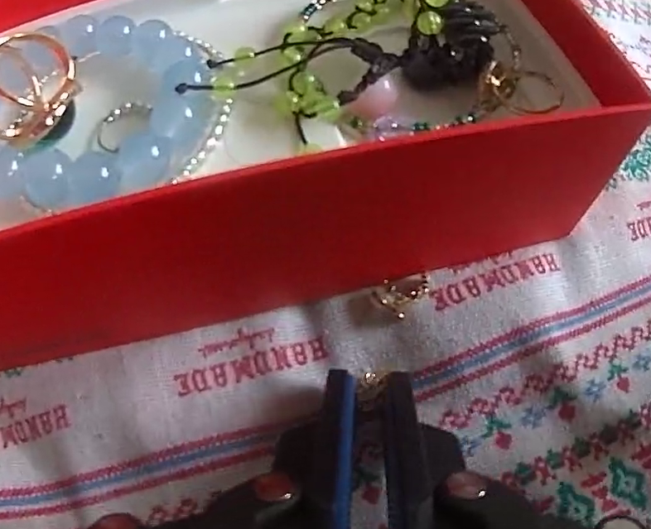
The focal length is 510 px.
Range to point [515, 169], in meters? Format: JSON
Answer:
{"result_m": 0.100}
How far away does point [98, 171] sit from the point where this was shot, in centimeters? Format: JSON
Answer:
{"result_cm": 10.0}
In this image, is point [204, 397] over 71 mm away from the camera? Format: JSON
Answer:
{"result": true}
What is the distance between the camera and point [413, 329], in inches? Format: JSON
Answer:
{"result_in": 5.1}
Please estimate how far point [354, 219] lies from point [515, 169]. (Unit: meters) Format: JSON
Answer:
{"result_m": 0.035}
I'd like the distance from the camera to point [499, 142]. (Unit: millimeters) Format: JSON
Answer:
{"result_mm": 91}
